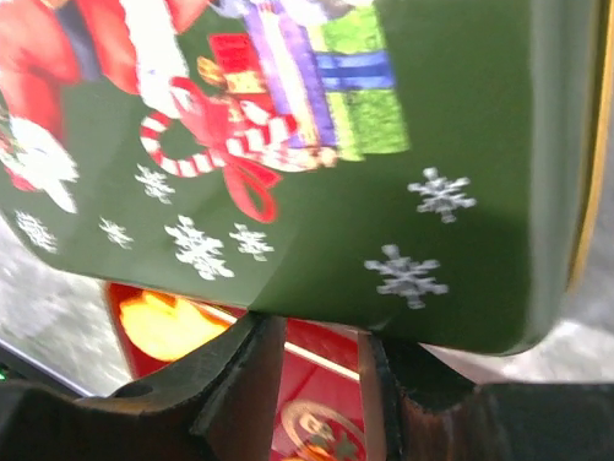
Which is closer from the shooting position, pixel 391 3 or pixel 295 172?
pixel 391 3

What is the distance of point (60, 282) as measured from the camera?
12.25 inches

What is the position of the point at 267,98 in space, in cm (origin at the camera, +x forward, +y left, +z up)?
(7.8, 0.6, 2.1)

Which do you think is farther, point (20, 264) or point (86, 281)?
point (20, 264)

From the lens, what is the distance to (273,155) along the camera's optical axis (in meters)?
0.09

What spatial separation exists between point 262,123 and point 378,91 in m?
0.02

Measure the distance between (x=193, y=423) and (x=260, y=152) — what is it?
46 millimetres

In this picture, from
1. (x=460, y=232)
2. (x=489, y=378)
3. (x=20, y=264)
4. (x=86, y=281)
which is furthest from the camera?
(x=20, y=264)

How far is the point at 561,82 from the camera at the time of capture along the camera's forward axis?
0.06 m

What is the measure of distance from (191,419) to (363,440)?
18.1cm

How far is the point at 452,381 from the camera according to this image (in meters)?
0.08

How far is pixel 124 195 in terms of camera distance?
11.1 cm

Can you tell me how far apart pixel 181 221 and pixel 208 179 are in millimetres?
17

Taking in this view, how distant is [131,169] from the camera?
10.4cm

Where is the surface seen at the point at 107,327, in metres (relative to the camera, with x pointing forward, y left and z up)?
(0.313, 0.128, -0.063)

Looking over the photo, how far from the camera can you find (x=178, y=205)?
105 mm

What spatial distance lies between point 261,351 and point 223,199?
0.128ft

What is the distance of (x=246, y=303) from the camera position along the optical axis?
0.12 metres

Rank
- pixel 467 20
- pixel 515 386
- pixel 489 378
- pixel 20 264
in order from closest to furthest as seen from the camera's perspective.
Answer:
1. pixel 515 386
2. pixel 467 20
3. pixel 489 378
4. pixel 20 264

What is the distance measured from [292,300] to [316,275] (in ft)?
0.04

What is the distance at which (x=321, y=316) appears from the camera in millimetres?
109

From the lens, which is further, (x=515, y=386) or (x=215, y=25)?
(x=215, y=25)

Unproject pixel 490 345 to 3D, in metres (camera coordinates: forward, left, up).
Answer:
(0.092, -0.036, -0.023)
